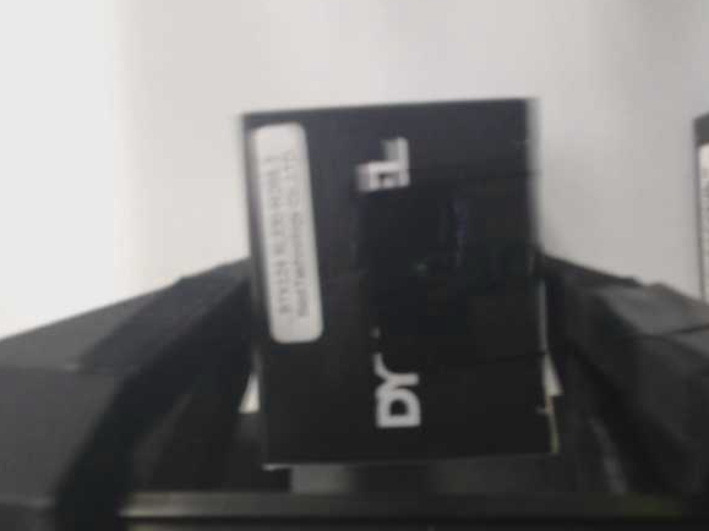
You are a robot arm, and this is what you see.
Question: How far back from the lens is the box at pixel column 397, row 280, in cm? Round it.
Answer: I'd say 13 centimeters.

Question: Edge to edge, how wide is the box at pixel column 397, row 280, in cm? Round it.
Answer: Close to 5 centimeters.

